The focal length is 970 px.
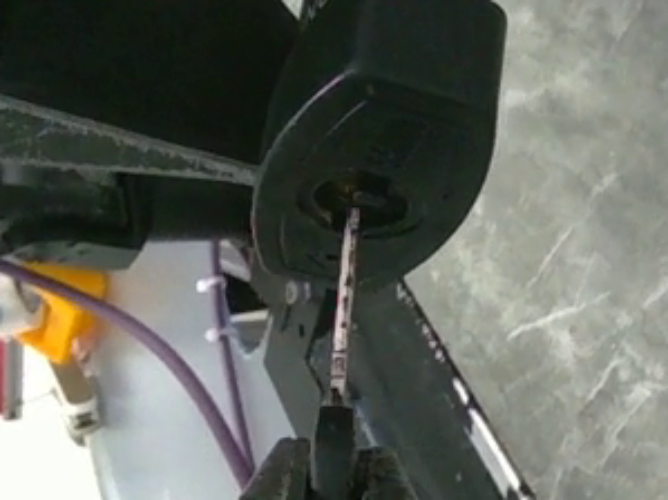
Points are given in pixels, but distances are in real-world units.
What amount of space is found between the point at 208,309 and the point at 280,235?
440mm

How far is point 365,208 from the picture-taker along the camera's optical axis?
0.137 meters

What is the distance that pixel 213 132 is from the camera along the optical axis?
168mm

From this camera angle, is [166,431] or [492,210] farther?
[166,431]

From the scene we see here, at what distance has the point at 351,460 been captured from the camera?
0.126 m

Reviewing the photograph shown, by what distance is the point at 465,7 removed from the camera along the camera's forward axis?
0.405 feet

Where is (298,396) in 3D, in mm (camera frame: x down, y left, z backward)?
(71, 17, -467)

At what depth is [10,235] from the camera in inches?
16.47

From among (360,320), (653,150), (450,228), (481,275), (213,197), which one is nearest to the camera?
(450,228)

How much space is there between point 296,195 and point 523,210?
18.3 centimetres

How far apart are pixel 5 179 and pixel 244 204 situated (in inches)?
4.59

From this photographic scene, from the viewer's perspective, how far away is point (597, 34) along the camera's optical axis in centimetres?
27.4

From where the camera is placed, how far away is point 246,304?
0.535 metres

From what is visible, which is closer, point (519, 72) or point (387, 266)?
point (387, 266)

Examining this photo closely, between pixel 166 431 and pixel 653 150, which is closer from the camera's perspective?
pixel 653 150

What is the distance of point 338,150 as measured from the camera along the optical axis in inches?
5.04

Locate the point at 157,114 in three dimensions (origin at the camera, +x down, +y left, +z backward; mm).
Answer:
(-22, 29, -167)

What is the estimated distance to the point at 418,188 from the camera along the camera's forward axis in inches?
5.24

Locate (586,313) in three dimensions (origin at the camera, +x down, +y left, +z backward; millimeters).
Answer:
(19, -74, -280)

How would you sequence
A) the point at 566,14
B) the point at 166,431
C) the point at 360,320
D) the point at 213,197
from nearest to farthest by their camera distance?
the point at 566,14 < the point at 360,320 < the point at 213,197 < the point at 166,431

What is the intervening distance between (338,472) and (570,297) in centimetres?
18.0

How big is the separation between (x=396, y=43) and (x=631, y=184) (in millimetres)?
160

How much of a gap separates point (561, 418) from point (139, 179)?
240mm
